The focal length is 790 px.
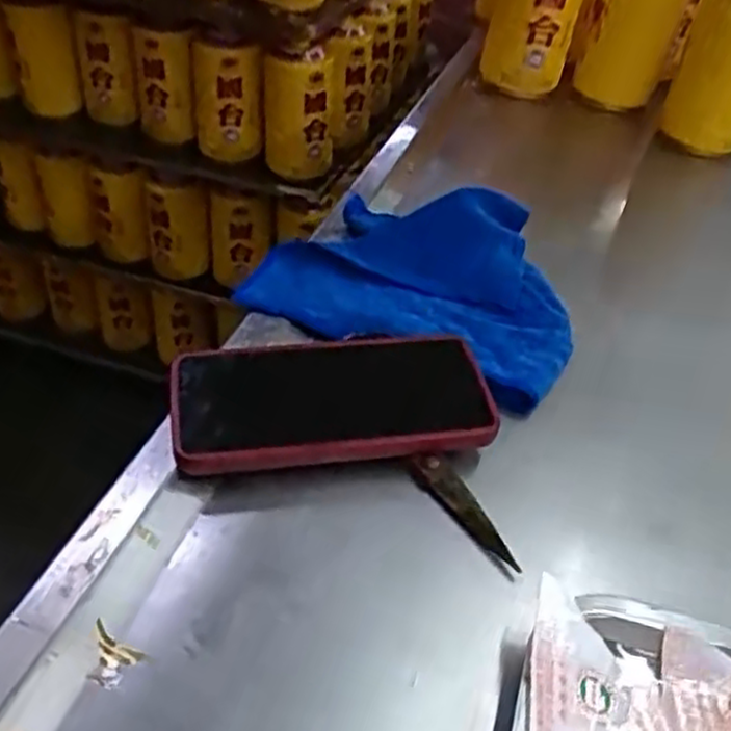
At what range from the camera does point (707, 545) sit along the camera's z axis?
3.333 ft

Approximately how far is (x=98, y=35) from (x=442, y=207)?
68.7 cm

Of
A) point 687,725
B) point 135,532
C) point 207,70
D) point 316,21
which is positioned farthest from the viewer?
point 207,70

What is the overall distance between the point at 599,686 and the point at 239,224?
2.904ft

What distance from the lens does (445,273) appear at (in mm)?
531

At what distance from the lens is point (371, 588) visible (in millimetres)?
356

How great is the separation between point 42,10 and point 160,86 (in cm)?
19.3

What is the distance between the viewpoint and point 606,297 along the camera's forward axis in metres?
1.340

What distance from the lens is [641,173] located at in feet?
3.218

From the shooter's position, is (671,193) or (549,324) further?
(671,193)

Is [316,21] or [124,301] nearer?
[316,21]

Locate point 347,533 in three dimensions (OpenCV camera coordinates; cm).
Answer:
(-0.8, 8.1, 37.8)

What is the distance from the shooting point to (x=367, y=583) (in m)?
0.358

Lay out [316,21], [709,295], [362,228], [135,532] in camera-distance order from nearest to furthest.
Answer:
1. [135,532]
2. [362,228]
3. [316,21]
4. [709,295]

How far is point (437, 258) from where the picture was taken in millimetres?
542

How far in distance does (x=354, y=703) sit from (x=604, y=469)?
827mm

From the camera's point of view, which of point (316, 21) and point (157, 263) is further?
point (157, 263)

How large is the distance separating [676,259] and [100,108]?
0.844 m

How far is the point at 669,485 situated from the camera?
1028mm

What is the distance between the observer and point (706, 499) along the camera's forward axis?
1007mm

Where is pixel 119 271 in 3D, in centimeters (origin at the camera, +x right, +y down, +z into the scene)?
(-37.4, -14.2, 121.7)

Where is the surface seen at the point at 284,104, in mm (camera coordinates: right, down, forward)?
(-99, -318, 980)

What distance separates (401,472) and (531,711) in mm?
145
